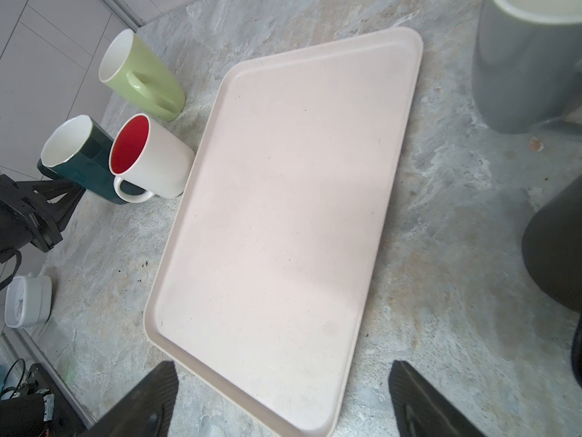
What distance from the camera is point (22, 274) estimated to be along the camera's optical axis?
53.2 centimetres

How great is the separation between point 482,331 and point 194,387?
28.6cm

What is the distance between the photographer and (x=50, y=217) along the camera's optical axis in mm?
352

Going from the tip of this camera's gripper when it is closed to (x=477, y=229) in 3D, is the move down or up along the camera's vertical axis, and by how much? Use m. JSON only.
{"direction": "up", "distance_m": 0.046}

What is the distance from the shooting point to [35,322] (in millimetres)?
443

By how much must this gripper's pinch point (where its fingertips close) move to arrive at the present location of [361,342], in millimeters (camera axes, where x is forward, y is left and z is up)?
(118, -64, -45)

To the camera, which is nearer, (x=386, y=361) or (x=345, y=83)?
(x=386, y=361)

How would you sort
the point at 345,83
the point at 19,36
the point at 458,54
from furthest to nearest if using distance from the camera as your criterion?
1. the point at 19,36
2. the point at 345,83
3. the point at 458,54

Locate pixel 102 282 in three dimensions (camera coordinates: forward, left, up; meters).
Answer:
(0.413, 0.331, -0.104)

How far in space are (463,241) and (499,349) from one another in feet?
0.24

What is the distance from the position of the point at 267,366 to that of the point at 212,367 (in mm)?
72

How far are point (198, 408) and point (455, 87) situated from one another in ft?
1.32

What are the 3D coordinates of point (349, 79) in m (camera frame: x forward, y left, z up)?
(0.296, -0.067, 0.150)

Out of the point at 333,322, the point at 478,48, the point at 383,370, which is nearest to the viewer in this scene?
the point at 478,48

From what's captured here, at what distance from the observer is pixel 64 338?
0.41 metres

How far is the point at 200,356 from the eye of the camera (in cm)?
27.5

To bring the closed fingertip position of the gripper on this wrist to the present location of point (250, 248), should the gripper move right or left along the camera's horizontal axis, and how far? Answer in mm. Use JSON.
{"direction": "left", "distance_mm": 46}

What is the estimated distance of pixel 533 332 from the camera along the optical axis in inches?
6.62

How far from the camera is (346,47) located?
1.010 feet

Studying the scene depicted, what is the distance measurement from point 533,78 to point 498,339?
0.508ft

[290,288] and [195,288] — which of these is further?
[195,288]

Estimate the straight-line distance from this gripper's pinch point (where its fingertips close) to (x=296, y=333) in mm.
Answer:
151

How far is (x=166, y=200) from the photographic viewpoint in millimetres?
394

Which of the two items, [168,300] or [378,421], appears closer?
[378,421]

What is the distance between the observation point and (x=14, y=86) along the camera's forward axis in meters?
0.52

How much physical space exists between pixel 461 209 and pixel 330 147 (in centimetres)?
13.7

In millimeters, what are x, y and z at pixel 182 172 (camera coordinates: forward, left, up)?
(365, 164, 64)
